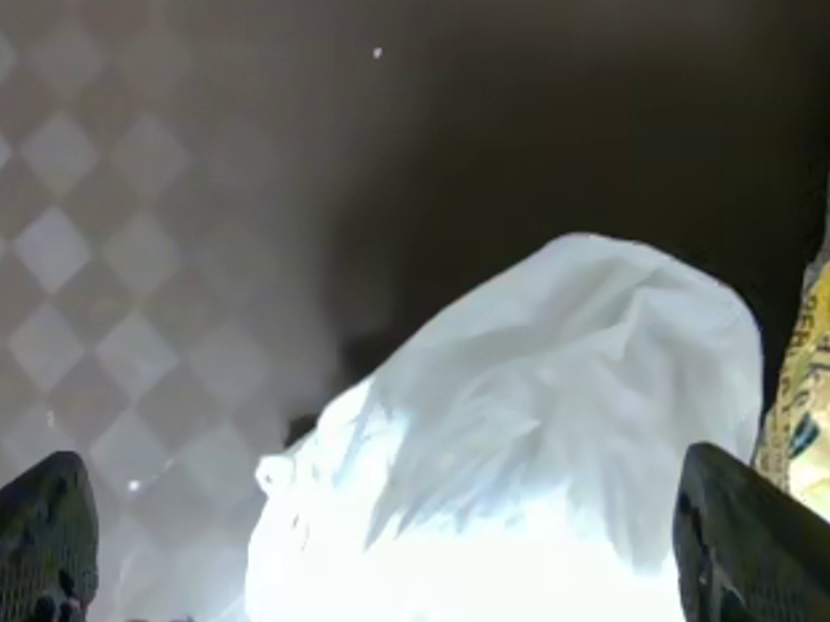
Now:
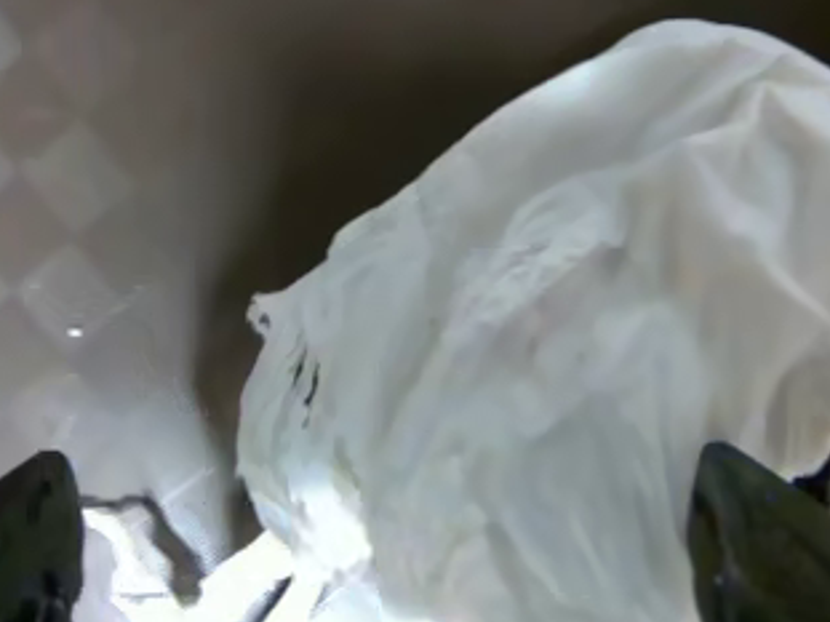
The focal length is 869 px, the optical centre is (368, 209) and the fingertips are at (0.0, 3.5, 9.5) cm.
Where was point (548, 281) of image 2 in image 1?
[480, 456]
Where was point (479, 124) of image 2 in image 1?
[428, 321]
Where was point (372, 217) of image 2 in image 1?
[348, 397]
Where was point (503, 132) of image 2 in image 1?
[445, 328]
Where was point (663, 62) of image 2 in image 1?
[566, 272]
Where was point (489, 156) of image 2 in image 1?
[434, 348]
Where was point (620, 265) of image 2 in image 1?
[538, 442]
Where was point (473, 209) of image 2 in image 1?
[423, 392]
